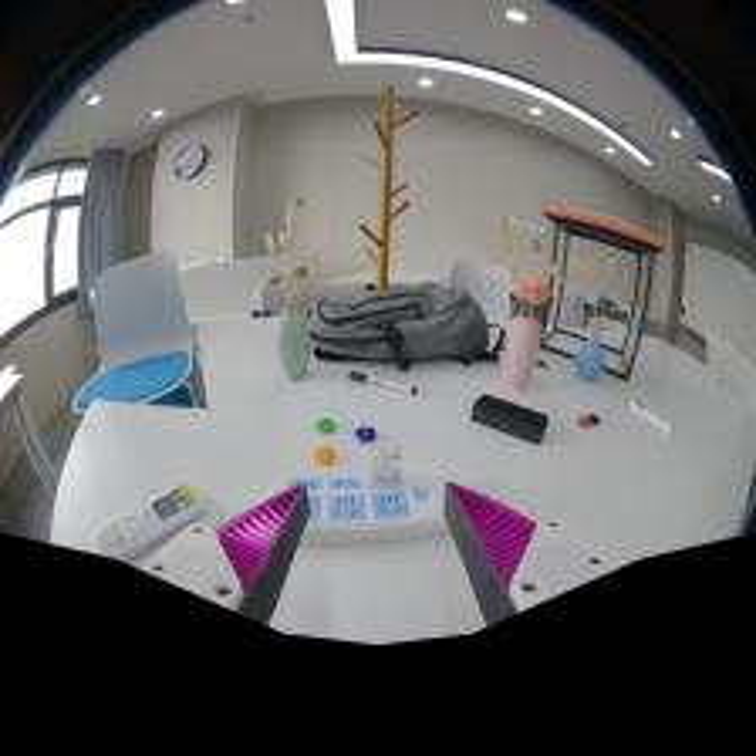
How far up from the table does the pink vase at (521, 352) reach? About 15.3 cm.
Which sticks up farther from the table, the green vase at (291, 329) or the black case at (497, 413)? The green vase.
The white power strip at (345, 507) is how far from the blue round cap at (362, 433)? About 16.2 cm.
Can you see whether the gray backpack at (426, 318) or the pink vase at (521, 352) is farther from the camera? The gray backpack.
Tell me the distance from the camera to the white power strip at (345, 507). About 27.9 cm.
